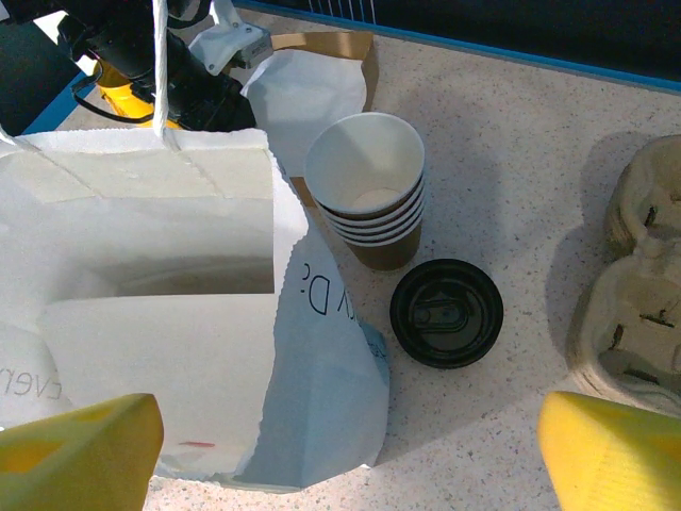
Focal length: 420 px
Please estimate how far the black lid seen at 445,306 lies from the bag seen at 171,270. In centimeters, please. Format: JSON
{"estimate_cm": 22.8}

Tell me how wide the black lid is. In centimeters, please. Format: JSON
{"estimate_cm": 8.9}

